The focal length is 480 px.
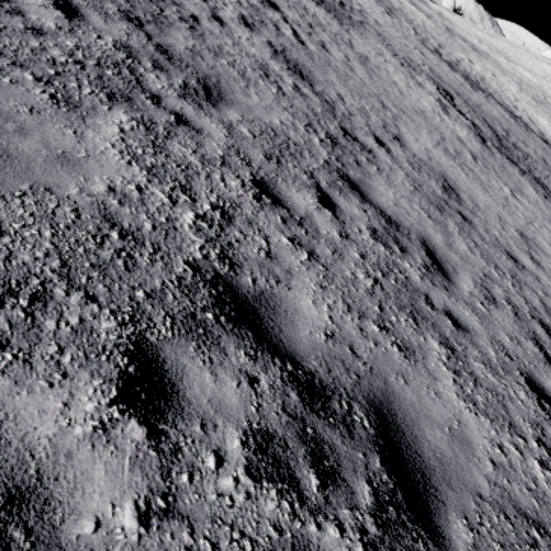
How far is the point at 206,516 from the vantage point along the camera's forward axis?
2.55 m

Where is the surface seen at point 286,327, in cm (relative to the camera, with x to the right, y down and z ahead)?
(12, 44, 412)

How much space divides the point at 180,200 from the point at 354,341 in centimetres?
211

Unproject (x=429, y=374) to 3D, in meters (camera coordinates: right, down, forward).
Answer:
(1.55, 0.99, 4.66)

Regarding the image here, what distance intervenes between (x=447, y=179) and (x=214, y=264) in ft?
26.2

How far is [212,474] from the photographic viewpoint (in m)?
2.75

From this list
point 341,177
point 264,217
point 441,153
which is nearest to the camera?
point 264,217

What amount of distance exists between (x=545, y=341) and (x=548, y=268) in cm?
361

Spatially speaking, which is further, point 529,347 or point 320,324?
point 529,347

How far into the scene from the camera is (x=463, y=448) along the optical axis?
4076mm

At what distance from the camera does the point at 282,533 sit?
8.77 feet

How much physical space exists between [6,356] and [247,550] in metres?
1.58

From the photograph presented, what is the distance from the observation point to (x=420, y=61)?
79.5ft

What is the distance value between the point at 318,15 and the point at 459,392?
16207 millimetres

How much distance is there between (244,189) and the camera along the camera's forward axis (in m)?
5.54

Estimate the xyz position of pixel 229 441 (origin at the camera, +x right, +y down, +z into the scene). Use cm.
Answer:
(-25, 99, 297)

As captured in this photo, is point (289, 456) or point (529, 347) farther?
point (529, 347)

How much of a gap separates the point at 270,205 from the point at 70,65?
2.58m

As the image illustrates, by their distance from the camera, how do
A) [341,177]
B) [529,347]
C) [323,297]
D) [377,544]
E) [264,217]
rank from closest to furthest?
[377,544] → [323,297] → [264,217] → [529,347] → [341,177]

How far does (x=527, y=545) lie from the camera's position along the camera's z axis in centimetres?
354

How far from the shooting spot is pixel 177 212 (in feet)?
15.0

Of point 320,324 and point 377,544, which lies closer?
point 377,544

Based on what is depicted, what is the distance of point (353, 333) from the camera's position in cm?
454
